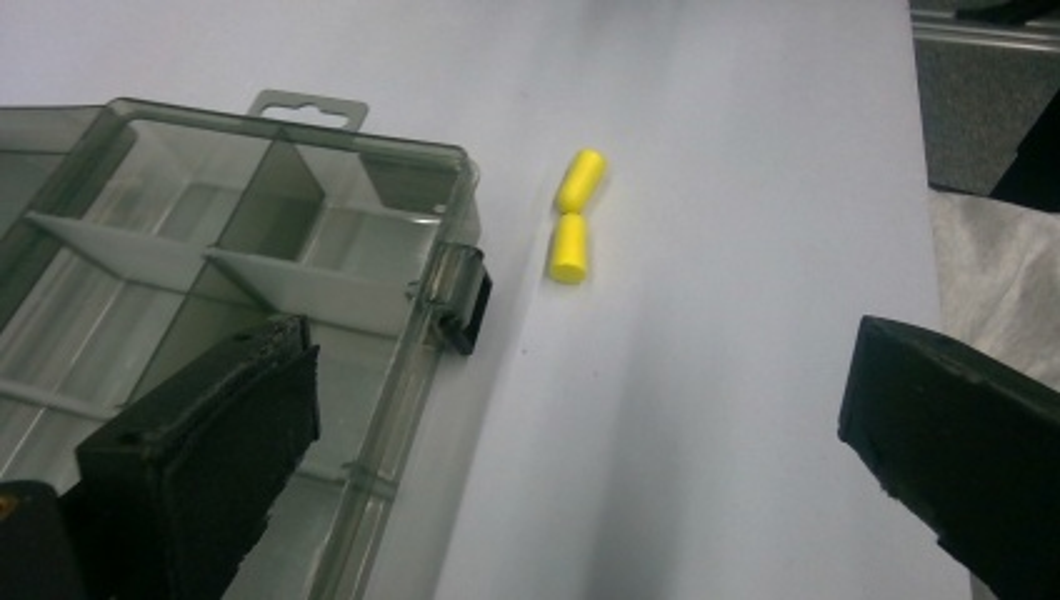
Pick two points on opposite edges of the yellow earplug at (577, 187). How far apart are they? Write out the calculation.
Physical span ≈ 2.7 cm
Opposite edges: (564, 214), (596, 151)
Apparent span = √((596 - 564)² + (214 - 151)²) = 71 px
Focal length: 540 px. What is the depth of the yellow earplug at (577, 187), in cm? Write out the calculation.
Distance from the camera = focal length × physical span / apparent span = 540 × 2.7 / 71 = 20.5 cm
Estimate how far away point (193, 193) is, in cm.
21.7
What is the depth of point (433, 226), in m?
0.203
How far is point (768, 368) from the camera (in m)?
0.175
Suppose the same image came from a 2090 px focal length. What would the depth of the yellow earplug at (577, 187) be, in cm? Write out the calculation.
Distance from the camera = focal length × physical span / apparent span = 2090 × 2.7 / 71 = 79.5 cm
